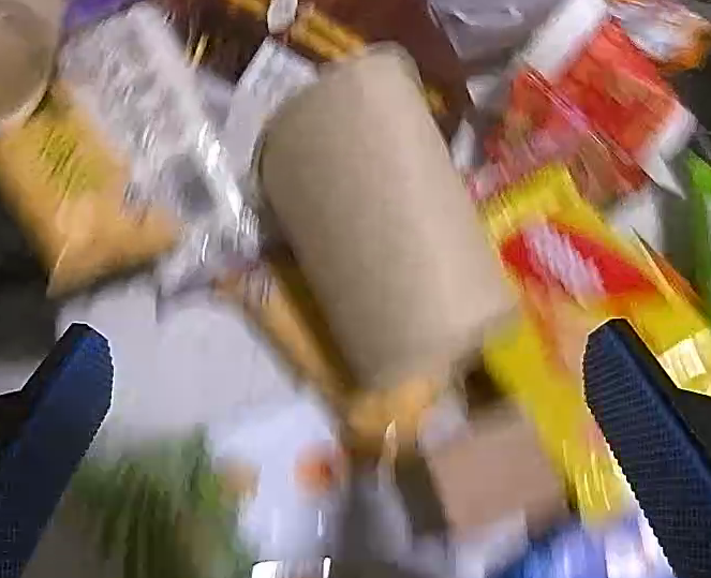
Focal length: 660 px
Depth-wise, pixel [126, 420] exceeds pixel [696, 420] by 13.1 cm.
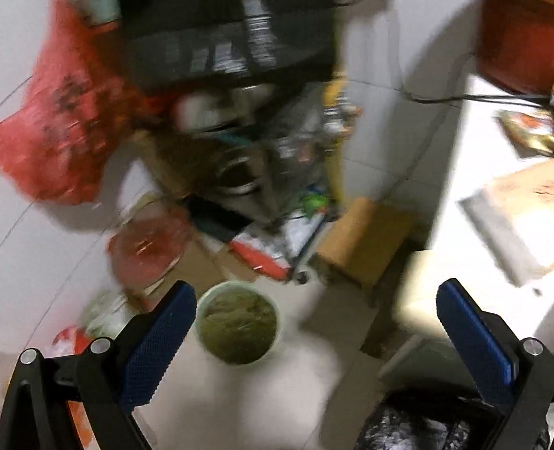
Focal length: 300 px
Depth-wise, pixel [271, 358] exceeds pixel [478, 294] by 74.4 cm.
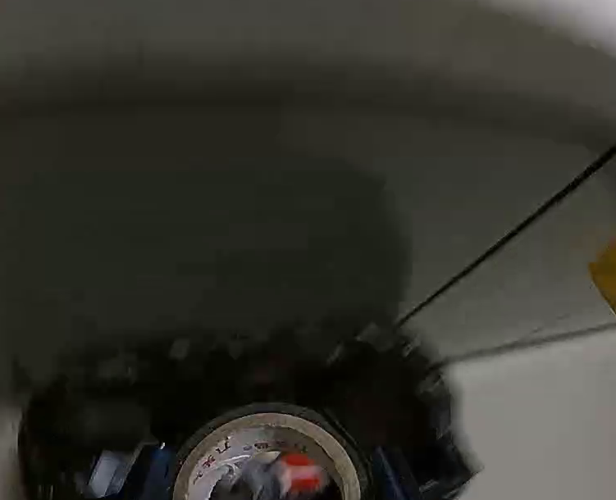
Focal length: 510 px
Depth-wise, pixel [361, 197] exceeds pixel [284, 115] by 8.2 cm.
